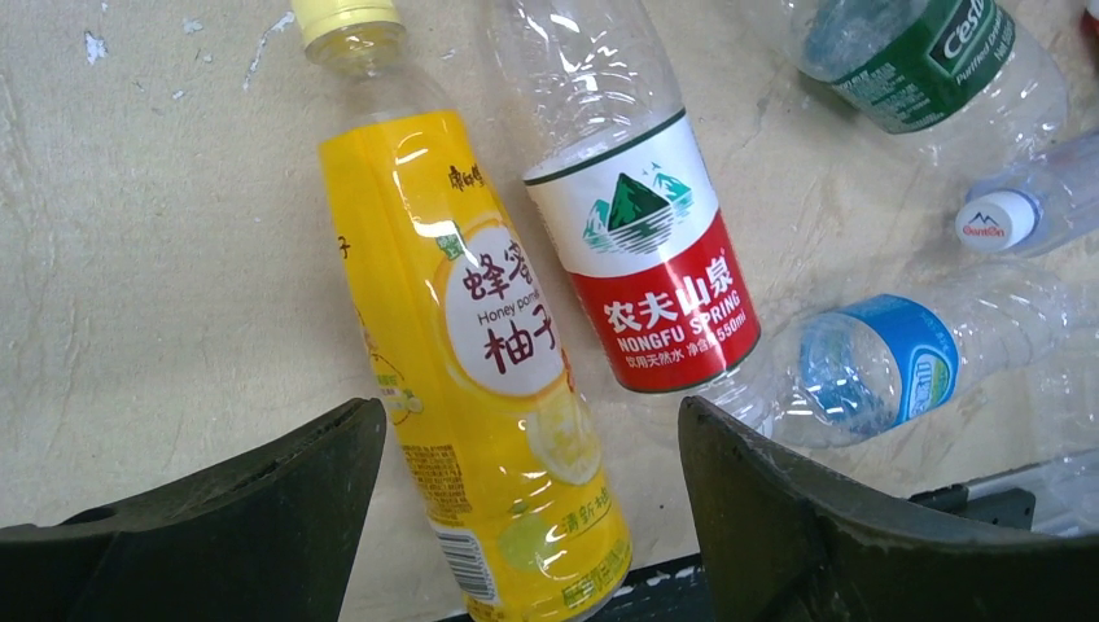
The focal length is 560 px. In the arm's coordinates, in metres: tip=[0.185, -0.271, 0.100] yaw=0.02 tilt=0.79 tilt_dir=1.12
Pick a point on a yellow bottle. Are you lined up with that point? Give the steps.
Yellow bottle: pixel (490, 417)
Where the gripper would land if lowered vertically: (500, 384)
Error right in the image ~ -0.003 m
Error up in the image ~ -0.010 m
Image right, in the arm's axes = (cos(yaw), sin(yaw)) = (cos(0.02), sin(0.02)) = (1.000, 0.020)
Image up, in the arm's axes = (-sin(yaw), cos(yaw)) = (-0.020, 1.000)
Move = error right * image right + error up * image up = -0.003 * (1.000, 0.020) + (-0.010) * (-0.020, 1.000) = (-0.003, -0.010) m
Target = tip + move = (0.185, -0.271) + (-0.003, -0.010) = (0.182, -0.281) m
Length of the move = sqrt((-0.003)**2 + (-0.010)**2) = 0.010 m
Lined up (within 0.02 m)? 0.010 < 0.02, so yes
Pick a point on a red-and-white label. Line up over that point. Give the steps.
Red-and-white label: pixel (631, 214)
Where the gripper would land if lowered vertically: (500, 384)
Error right in the image ~ 0.046 m
Error up in the image ~ 0.051 m
Image right, in the arm's axes = (cos(yaw), sin(yaw)) = (cos(0.02), sin(0.02)) = (1.000, 0.020)
Image up, in the arm's axes = (-sin(yaw), cos(yaw)) = (-0.020, 1.000)
Move = error right * image right + error up * image up = 0.046 * (1.000, 0.020) + 0.051 * (-0.020, 1.000) = (0.045, 0.052) m
Target = tip + move = (0.185, -0.271) + (0.045, 0.052) = (0.230, -0.219) m
Length of the move = sqrt(0.045**2 + 0.052**2) = 0.069 m
Lined up before the move (within 0.02 m)? 0.069 >= 0.02, so no
